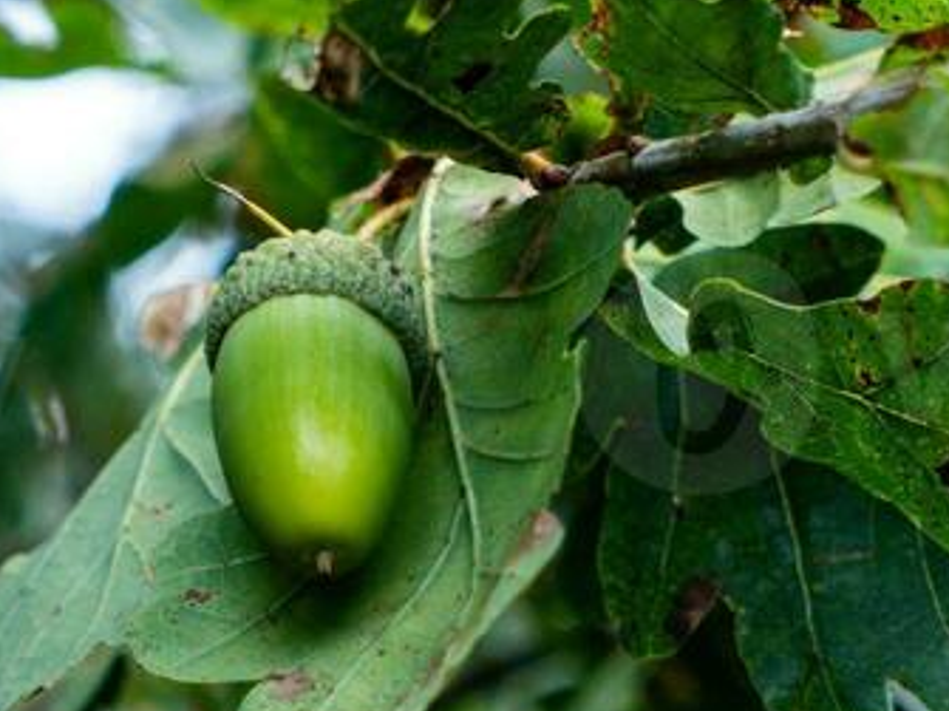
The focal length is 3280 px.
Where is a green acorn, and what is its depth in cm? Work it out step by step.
Pixel: (315, 395)
Opposite edges: (310, 230), (321, 576)
Apparent span = √((321 - 310)² + (576 - 230)²) = 346 px
Actual span ≈ 2.5 cm
Distance from the camera = focal length · actual span / apparent span = 3280 · 2.5 / 346 = 23.7 cm
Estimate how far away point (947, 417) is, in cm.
23.9
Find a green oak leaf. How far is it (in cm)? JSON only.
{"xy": [429, 556], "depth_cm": 24.4}
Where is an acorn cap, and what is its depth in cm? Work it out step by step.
Pixel: (321, 281)
Opposite edges: (222, 276), (417, 304)
Apparent span = √((417 - 222)² + (304 - 276)²) = 197 px
Actual span ≈ 1.5 cm
Distance from the camera = focal length · actual span / apparent span = 3280 · 1.5 / 197 = 25.0 cm
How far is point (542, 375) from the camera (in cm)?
24.5
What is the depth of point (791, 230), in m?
0.253
